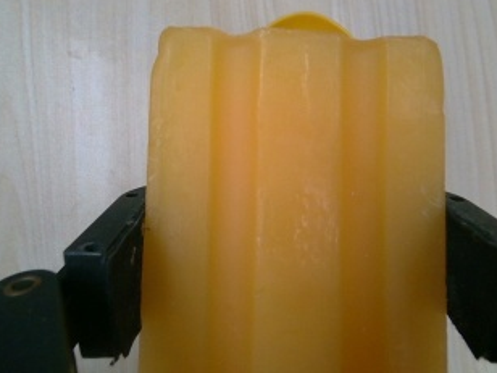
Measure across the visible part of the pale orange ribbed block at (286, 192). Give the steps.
Actual size ≈ 6.5 cm
Edge pixels: (147, 192), (444, 192)
Size in the image = 444 - 147 = 297 px
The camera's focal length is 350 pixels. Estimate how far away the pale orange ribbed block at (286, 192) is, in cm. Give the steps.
Depth = focal length · actual size / size in the image = 350 · 6.5 / 297 = 7.7 cm
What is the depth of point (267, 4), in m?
0.215
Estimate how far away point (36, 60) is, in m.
0.200
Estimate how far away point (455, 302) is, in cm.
7.7
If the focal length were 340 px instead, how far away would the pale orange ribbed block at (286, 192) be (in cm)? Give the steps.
Depth = focal length · actual size / size in the image = 340 · 6.5 / 297 = 7.4 cm
